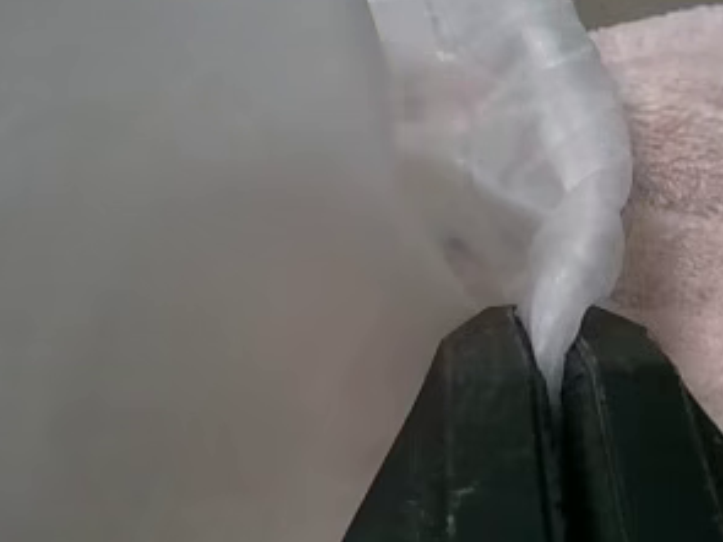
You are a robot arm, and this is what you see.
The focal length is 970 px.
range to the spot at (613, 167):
95 millimeters
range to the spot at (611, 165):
95 millimeters
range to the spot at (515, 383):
74 millimeters
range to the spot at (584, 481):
68 millimeters
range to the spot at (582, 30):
112 millimeters
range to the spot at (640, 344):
77 millimeters
